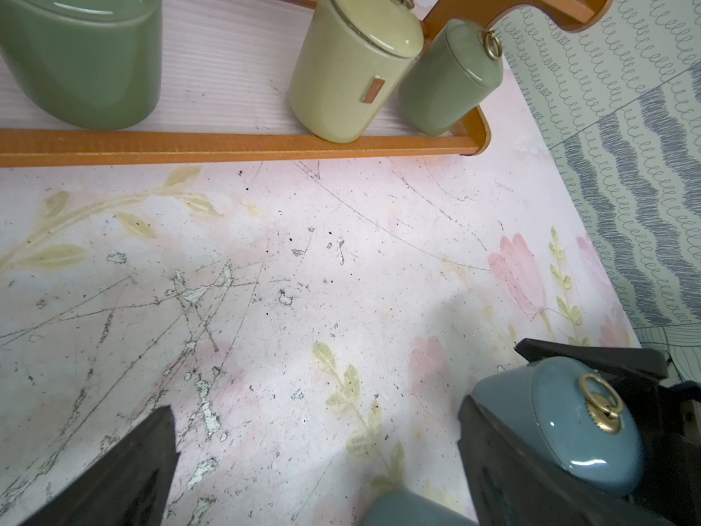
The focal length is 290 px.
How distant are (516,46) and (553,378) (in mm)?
700

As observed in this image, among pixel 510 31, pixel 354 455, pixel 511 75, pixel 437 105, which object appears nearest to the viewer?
pixel 354 455

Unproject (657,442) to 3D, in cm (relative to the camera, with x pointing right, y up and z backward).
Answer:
(19.0, -10.5, -21.0)

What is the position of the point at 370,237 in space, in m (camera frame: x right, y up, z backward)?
(0.017, 0.023, -0.285)

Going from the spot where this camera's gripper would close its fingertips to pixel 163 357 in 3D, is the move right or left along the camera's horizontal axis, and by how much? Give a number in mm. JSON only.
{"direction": "left", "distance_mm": 103}

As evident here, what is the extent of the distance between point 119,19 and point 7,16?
0.132 ft

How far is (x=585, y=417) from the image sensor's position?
0.198 m

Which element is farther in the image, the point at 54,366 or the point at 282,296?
the point at 282,296

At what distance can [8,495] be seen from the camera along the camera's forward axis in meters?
0.122

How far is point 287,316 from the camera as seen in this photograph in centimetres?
21.9

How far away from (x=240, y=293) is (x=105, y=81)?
5.31 inches

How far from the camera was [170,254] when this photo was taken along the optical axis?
18.5 cm

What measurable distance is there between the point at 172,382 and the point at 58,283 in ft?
0.271

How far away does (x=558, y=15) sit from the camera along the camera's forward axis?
294 mm

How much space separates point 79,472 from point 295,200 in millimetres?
207

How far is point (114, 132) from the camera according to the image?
0.165 metres

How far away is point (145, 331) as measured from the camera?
0.547 ft

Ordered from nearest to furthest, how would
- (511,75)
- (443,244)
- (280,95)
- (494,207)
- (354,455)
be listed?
(354,455)
(280,95)
(443,244)
(494,207)
(511,75)

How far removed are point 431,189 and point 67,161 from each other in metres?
0.328

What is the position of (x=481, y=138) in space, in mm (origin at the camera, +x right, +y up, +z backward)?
(160, 145, -384)

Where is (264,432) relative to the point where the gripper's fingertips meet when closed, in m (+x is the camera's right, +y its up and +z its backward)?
(-0.047, -0.055, -0.094)

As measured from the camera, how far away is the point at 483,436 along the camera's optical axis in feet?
0.292

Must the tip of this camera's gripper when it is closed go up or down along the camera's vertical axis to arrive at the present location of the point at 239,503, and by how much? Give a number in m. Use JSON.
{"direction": "down", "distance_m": 0.086}

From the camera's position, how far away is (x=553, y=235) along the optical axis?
486 millimetres

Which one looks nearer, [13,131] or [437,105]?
[13,131]

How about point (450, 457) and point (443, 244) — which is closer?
point (450, 457)

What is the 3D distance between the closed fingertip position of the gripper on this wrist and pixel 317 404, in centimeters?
12.8
